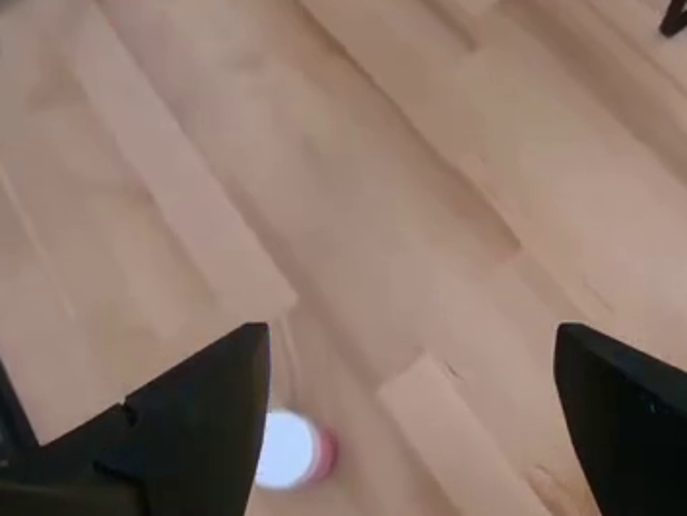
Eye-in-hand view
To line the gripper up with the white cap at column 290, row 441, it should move 4.6 cm left and 15.2 cm down.
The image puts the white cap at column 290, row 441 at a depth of 31.8 cm.
